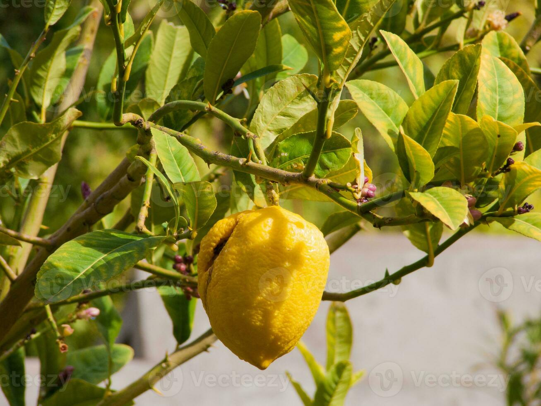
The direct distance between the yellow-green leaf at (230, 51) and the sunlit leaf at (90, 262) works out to 157 mm.
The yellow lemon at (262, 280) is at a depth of 474 mm.
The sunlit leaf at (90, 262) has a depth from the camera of 460 mm.
